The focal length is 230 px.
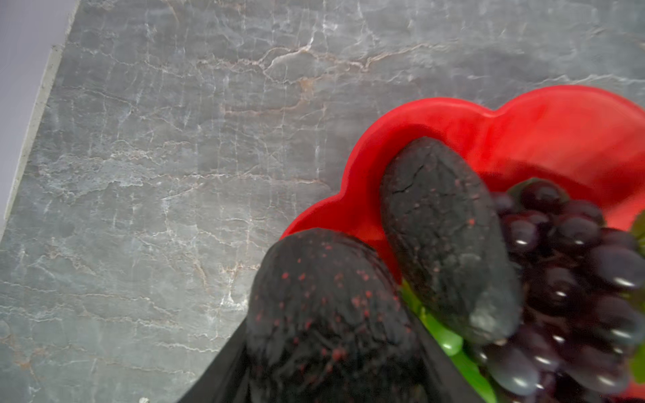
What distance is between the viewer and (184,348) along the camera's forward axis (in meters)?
0.171

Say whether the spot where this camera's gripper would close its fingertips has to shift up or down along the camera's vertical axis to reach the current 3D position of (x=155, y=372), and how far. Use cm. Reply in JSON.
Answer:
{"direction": "down", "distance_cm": 7.3}

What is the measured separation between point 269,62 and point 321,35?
4.6 centimetres

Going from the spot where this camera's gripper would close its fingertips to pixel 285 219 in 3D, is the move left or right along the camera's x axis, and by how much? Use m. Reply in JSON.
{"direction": "left", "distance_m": 0.029}

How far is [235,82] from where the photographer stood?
0.597 ft

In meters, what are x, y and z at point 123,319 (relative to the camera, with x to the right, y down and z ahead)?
(-0.158, 0.089, 0.177)

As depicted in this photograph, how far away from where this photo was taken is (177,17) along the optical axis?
0.626 feet

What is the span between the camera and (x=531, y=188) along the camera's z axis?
0.134m

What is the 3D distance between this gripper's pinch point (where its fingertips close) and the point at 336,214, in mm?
51

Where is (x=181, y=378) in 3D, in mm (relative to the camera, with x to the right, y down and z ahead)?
(-107, 126, 170)

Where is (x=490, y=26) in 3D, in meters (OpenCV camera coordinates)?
(0.123, -0.119, 0.168)

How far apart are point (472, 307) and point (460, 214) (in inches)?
1.38

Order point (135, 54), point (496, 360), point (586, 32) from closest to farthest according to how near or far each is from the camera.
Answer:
point (496, 360)
point (586, 32)
point (135, 54)

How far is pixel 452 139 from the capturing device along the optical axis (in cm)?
12.6

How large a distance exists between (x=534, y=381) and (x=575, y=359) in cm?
1.7

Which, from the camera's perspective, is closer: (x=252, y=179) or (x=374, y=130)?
(x=374, y=130)

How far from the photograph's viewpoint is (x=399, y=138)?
12.2 centimetres

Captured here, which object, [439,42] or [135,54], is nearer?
[439,42]

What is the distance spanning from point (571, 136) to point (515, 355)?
0.358ft

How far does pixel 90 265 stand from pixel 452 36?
1.078ft

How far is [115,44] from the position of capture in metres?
0.194

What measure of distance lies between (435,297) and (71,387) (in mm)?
276

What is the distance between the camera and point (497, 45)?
6.54 inches

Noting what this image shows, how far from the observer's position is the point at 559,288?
0.325 feet

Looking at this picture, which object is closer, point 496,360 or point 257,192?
point 496,360

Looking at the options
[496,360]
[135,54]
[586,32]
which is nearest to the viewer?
[496,360]

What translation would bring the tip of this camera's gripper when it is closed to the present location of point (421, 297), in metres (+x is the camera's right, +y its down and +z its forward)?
(0.046, -0.008, 0.011)
